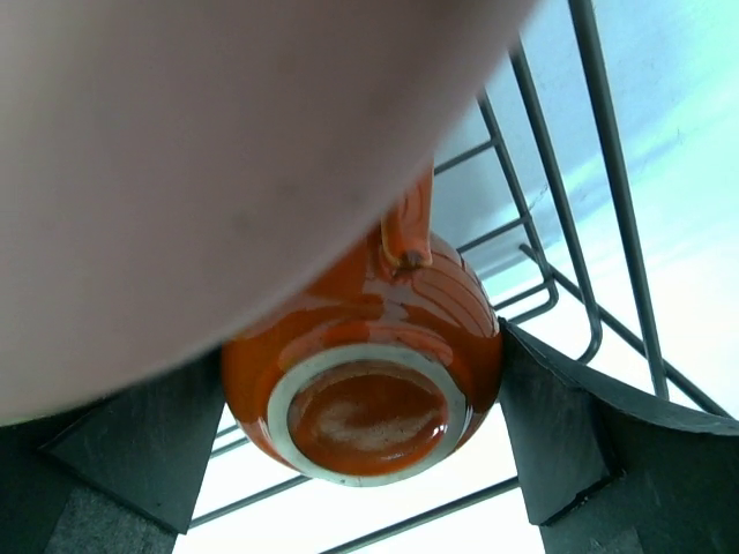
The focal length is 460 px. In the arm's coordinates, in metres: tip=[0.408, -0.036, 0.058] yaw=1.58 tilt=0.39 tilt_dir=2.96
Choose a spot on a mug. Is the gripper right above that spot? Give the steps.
Mug: pixel (367, 377)
Spot straight below the gripper: (362, 331)
Gap right in the picture ≈ 0.000 m
Gap up in the picture ≈ 0.015 m (as if seen from straight overhead; perspective puts the point's pixel below the landing spot)
Picture right, in the arm's axes = (cos(yaw), sin(yaw)) = (cos(1.58), sin(1.58)) = (-0.009, 1.000)
Picture up, in the arm's axes = (-sin(yaw), cos(yaw)) = (-1.000, -0.009)
Move = gap right · picture right + gap up · picture up = 0.000 · (-0.009, 1.000) + 0.015 · (-1.000, -0.009) = (-0.015, 0.000) m
New position = tip + move = (0.408, -0.036) + (-0.015, 0.000) = (0.393, -0.036) m
Distance to move = √((-0.015)² + 0.000²) = 0.015 m
Lined up (within 0.02 m)? 0.015 < 0.02, so yes
